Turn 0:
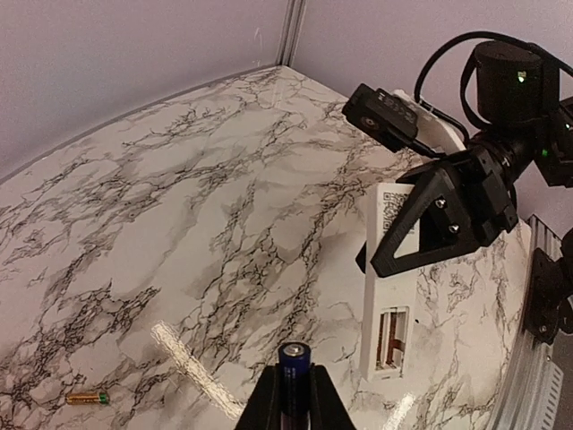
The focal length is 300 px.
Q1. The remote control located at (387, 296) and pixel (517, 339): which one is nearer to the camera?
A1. remote control located at (387, 296)

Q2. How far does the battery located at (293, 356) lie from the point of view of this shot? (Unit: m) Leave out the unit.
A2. 0.086

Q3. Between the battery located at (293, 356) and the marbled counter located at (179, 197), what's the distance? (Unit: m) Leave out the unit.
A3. 0.328

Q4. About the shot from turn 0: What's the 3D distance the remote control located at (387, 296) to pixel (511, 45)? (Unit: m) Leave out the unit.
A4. 0.232

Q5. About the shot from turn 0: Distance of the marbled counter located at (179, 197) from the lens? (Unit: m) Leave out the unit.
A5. 0.371

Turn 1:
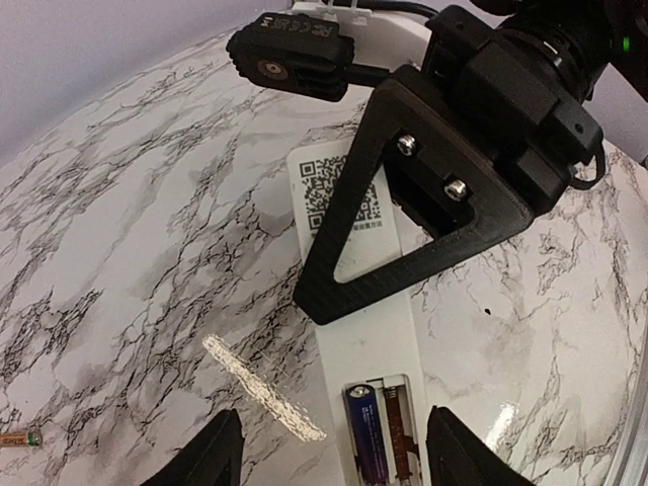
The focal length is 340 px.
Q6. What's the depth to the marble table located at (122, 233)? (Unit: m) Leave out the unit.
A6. 0.255

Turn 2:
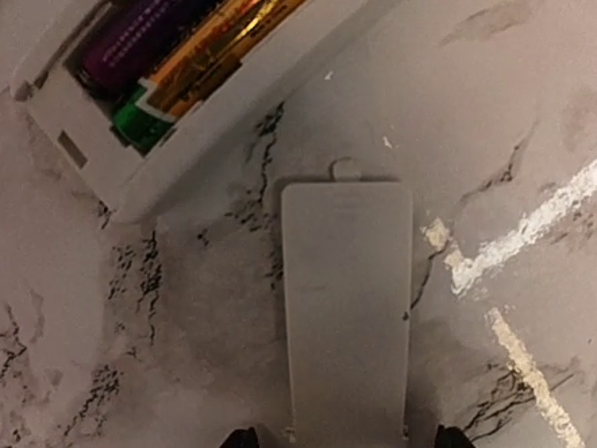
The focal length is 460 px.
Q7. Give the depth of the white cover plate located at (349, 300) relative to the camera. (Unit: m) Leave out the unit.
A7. 0.088

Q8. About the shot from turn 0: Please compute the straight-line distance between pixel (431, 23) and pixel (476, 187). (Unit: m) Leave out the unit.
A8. 0.507

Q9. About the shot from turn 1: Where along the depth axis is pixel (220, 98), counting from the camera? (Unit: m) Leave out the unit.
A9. 0.365

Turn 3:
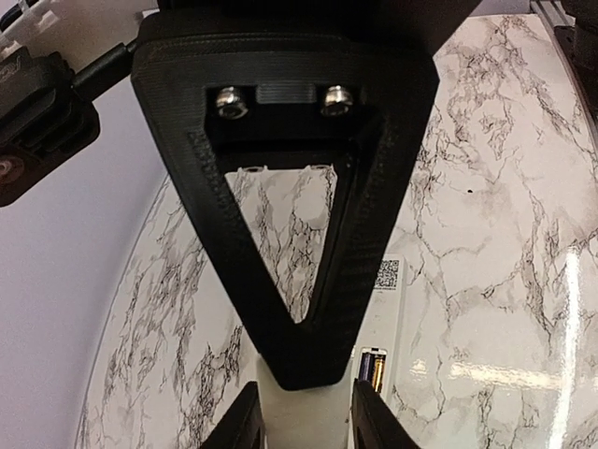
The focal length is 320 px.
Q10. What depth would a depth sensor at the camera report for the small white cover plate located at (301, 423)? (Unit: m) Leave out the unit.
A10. 0.076

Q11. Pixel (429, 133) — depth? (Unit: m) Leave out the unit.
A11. 0.350

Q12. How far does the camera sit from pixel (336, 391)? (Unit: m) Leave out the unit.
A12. 0.074

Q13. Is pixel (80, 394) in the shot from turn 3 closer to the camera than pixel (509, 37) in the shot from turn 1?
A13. No.

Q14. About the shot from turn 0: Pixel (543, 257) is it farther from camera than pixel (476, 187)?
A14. Yes.

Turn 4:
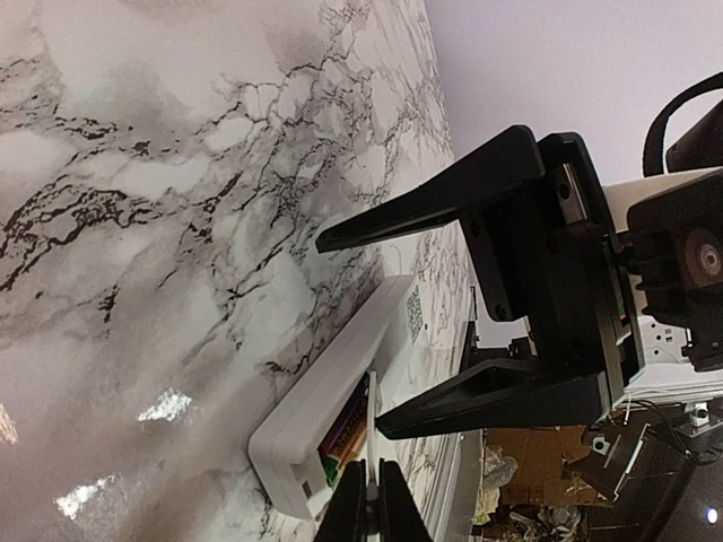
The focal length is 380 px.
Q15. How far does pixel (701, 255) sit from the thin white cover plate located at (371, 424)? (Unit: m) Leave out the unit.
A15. 0.106

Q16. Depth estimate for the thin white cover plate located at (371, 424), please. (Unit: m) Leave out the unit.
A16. 0.115

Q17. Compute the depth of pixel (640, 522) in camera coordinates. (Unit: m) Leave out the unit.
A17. 2.612

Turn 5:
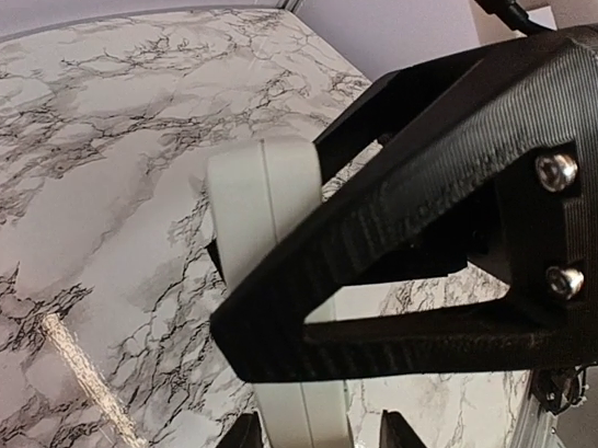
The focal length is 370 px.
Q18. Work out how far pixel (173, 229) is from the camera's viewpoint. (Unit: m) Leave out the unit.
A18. 0.282

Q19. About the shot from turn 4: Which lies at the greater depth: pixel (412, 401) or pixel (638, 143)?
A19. pixel (638, 143)

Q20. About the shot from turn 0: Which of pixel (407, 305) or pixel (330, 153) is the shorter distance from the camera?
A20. pixel (407, 305)

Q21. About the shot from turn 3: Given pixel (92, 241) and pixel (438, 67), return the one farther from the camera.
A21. pixel (92, 241)

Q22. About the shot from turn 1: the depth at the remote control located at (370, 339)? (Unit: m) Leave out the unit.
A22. 0.114

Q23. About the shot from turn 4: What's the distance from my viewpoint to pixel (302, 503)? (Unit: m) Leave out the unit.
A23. 0.099

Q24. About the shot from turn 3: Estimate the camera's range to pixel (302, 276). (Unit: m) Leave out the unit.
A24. 0.344

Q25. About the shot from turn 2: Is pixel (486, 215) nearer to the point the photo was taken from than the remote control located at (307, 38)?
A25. No.

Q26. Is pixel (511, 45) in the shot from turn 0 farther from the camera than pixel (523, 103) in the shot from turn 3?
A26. No.

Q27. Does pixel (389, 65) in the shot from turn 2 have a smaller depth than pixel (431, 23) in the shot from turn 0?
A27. Yes.

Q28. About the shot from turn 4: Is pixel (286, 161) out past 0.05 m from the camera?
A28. Yes.

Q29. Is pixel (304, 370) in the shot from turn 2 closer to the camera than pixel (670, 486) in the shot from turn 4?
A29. Yes.

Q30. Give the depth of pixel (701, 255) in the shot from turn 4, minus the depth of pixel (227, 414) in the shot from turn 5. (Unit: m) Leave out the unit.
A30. -0.154

